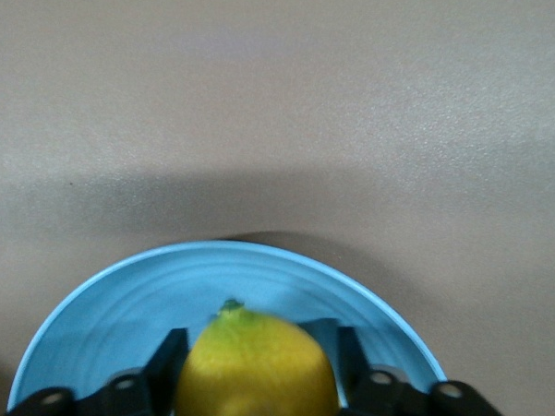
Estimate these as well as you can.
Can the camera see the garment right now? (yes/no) No
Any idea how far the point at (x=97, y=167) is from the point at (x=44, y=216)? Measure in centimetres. 3.8
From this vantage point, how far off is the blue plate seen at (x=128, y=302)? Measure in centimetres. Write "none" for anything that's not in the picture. 16.9
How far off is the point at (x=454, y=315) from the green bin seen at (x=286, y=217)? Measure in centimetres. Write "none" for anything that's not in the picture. none
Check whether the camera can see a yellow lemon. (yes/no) Yes
